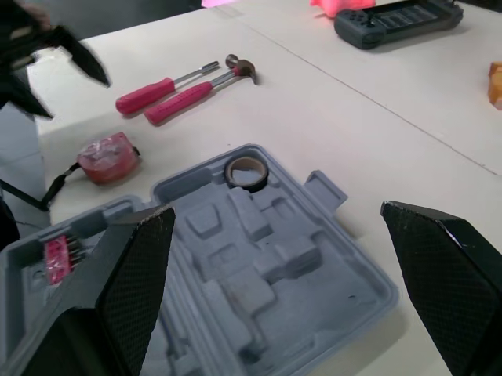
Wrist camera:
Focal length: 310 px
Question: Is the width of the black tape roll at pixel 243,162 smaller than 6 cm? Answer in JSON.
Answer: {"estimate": true}

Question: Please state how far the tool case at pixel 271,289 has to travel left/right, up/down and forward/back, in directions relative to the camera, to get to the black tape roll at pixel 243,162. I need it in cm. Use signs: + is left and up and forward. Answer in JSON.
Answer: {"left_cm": 2.2, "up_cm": 9.8, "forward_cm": 8.9}

